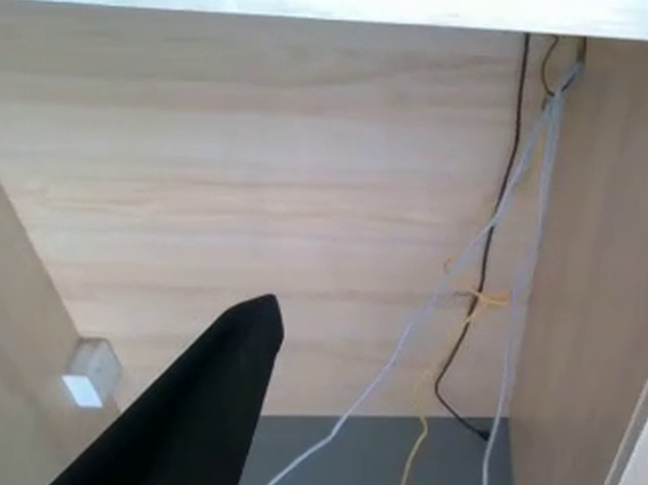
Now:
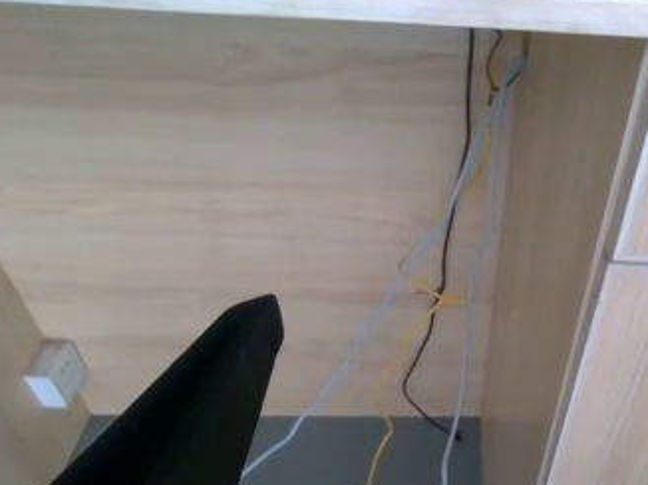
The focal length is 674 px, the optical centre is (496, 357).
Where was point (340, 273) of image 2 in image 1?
[379, 274]
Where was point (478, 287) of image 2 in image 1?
[514, 289]
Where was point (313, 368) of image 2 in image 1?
[346, 369]
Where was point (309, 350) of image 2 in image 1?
[343, 351]
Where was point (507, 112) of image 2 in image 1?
[559, 116]
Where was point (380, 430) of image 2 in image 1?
[416, 430]
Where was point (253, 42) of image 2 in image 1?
[307, 46]
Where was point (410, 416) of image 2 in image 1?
[442, 417]
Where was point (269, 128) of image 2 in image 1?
[318, 130]
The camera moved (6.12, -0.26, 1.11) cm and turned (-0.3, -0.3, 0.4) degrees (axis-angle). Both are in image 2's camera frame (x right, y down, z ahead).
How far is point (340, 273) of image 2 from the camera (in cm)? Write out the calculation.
Match in image 1: (379, 274)
Lens distortion: small
Without the rotation = (379, 274) rotated by (0.3, 0.3, -0.4) degrees = (382, 271)
Parallax in x = 382 − 340 = 42 px
Pixels from centre = 382 − 496 = -114 px
Depth = (focal length × move right − pixels from centre × move ahead) ÷ parallax = (674 × 6.12 − (-114) × 1.11) ÷ 42 = (4124.88 − (-126.54)) ÷ 42 = 4251.42 ÷ 42 = 101.2 cm
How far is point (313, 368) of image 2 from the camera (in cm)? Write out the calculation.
Match in image 1: (346, 369)
Lens distortion: small
Without the rotation = (346, 369) rotated by (0.3, 0.3, -0.4) degrees = (350, 366)
Parallax in x = 350 − 313 = 37 px
Pixels from centre = 350 − 496 = -146 px
Depth = (focal length × move right − pixels from centre × move ahead) ÷ parallax = (674 × 6.12 − (-146) × 1.11) ÷ 37 = (4124.88 − (-162.06)) ÷ 37 = 4286.94 ÷ 37 = 115.9 cm
